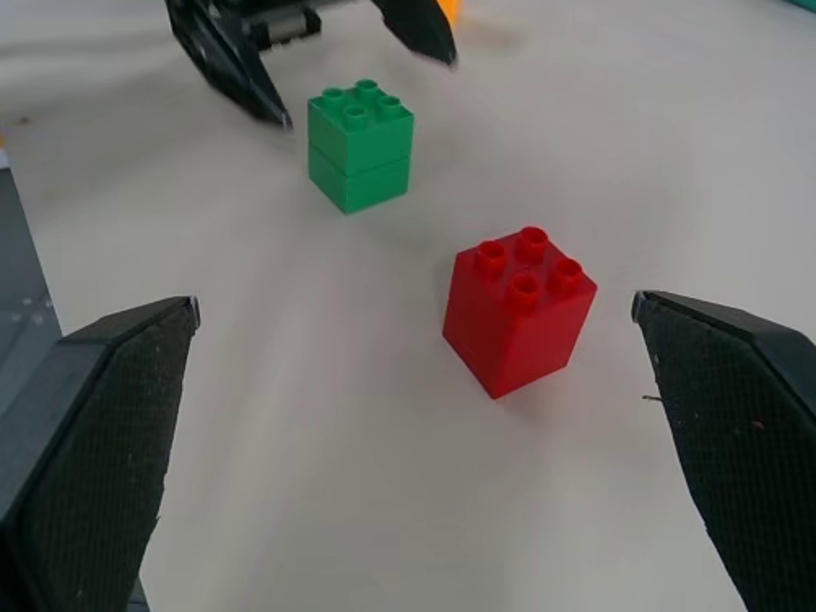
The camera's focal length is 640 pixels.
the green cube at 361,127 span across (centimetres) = 4.2
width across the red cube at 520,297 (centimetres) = 4.8
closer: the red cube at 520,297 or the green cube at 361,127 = red cube
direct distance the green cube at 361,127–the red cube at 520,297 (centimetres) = 10.2
